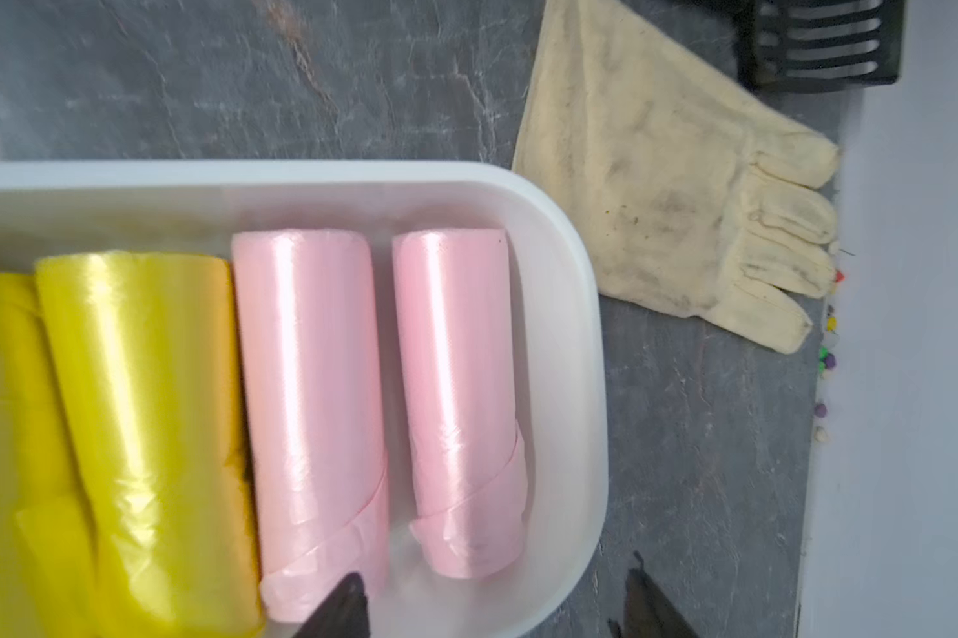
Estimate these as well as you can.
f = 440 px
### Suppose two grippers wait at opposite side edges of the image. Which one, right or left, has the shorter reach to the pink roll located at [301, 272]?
left

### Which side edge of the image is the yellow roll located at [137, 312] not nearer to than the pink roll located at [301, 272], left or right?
right

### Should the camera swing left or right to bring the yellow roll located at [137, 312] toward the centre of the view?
left

